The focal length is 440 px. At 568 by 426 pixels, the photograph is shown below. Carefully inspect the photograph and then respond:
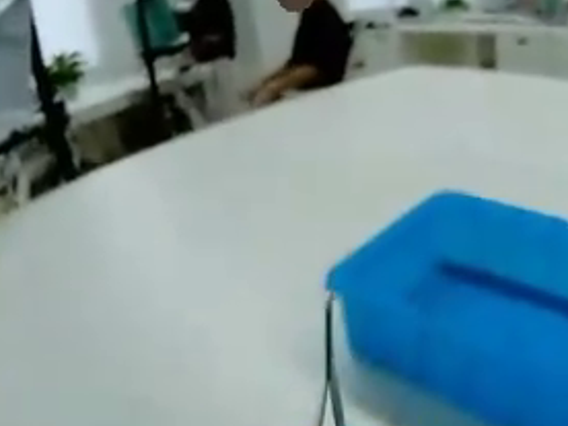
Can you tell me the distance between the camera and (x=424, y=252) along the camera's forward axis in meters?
0.277

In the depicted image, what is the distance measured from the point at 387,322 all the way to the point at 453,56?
3.696 meters

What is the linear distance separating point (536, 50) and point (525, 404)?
2.631 meters

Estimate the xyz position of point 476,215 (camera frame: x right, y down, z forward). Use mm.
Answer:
(124, 1, 262)

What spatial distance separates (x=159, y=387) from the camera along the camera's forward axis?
0.782 ft

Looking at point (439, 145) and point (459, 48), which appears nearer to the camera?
point (439, 145)

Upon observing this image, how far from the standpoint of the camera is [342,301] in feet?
0.708

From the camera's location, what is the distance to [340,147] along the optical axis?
1.880 feet

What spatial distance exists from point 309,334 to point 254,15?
4.279 metres

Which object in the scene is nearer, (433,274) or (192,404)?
(192,404)

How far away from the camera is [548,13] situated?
3.956m

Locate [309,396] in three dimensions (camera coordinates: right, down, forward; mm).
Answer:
(12, 97, 216)

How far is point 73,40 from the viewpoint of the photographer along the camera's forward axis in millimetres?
3547

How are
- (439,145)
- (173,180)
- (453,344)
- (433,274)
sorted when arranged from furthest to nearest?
1. (173,180)
2. (439,145)
3. (433,274)
4. (453,344)

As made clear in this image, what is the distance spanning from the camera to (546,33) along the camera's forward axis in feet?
6.706

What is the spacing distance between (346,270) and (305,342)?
61 mm

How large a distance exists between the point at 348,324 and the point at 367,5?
18.156 ft

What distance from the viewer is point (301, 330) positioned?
0.266 m

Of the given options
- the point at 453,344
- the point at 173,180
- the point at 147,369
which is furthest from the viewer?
the point at 173,180

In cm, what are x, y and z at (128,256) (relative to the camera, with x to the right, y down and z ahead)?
(-15.0, 4.0, 39.9)

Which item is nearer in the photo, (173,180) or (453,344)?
(453,344)

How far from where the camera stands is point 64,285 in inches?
14.57

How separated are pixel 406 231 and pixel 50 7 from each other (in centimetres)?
428.3
